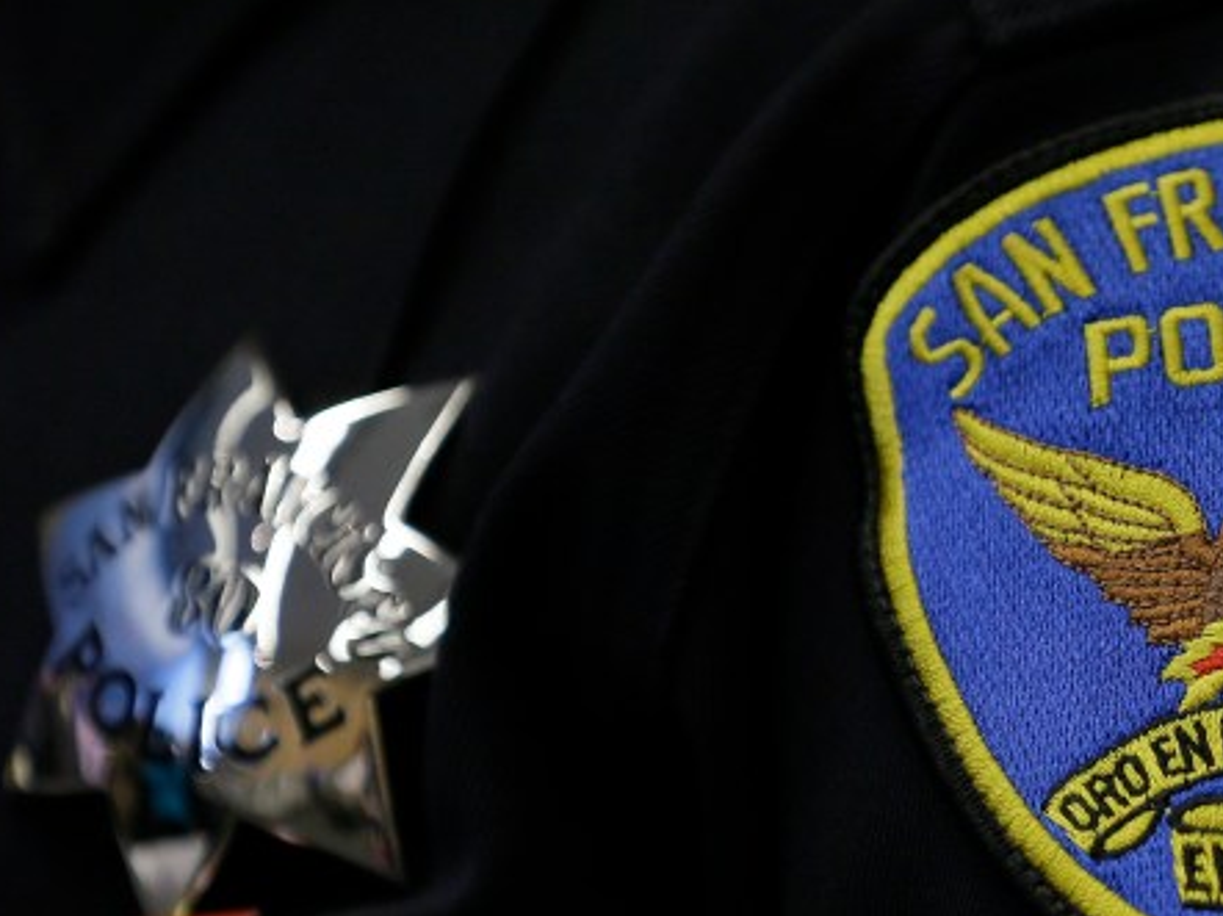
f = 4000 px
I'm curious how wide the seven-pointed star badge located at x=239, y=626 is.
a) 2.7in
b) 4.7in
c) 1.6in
a
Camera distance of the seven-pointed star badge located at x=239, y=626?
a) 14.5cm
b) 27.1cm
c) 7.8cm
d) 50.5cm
d
